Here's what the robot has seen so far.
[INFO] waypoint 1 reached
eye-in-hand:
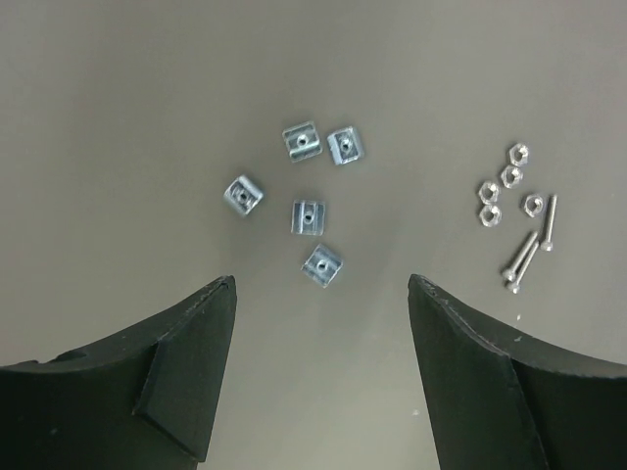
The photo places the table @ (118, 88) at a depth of 23 cm.
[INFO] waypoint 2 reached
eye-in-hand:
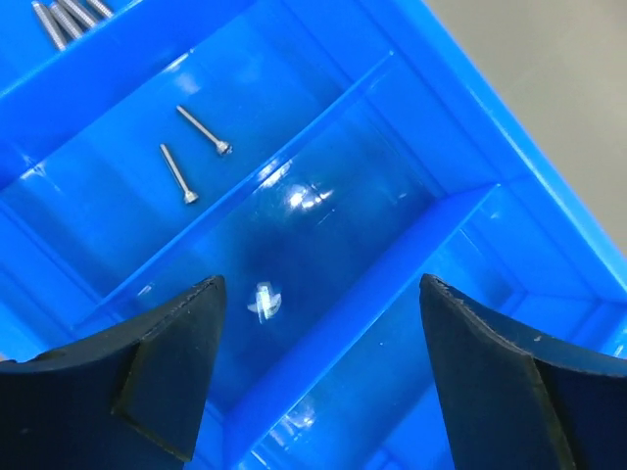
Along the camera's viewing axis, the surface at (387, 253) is 23 cm out.
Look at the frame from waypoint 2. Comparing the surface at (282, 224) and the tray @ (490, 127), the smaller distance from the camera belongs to the tray @ (490, 127).
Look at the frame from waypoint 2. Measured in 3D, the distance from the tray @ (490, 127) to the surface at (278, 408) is 15 cm.
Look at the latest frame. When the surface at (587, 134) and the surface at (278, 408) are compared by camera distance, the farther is the surface at (587, 134).
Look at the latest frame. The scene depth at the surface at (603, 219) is 28 cm.
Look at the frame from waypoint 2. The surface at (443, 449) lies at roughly 19 cm from the camera.
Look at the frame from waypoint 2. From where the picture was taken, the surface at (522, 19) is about 27 cm away.
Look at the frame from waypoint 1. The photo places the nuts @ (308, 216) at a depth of 24 cm.
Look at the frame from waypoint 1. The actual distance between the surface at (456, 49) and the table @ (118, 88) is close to 21 cm.
